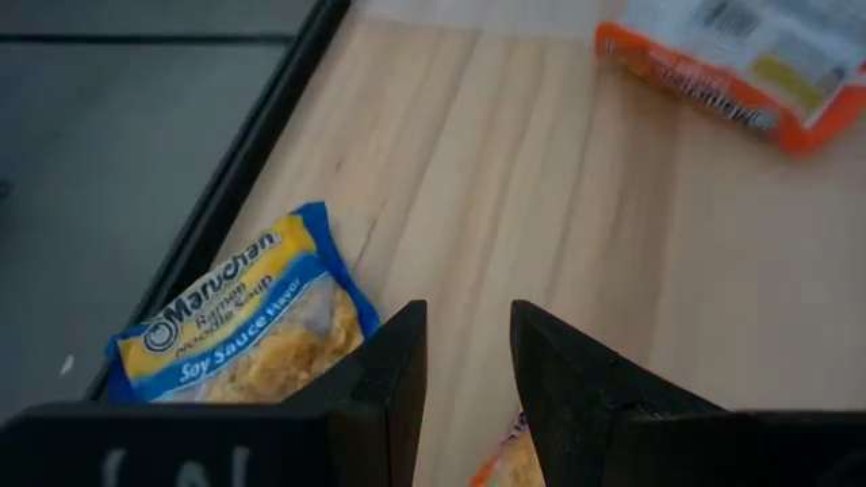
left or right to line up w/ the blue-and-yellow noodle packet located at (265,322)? Pretty sure it's left.
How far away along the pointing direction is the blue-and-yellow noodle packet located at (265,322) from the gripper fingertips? 11.2 centimeters more.
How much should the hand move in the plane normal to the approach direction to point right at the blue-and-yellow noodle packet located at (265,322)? It's 10.3 centimeters to the left and 6.4 centimeters down in the gripper's frame.
